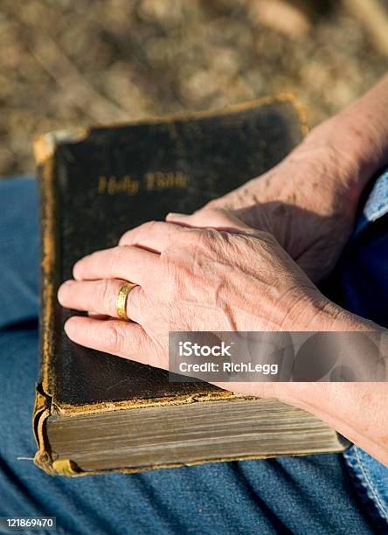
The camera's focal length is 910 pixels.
which one closer to camera, the gold wedding ring at (123, 300) or the worn leather book cover at (96, 218)?
gold wedding ring

Okay, and how long is the gold wedding ring at (123, 300)? [inches] Just the number.
0.8

Distance of the book spine at (45, 295) from the lens? [inches] Just the number.
21.9

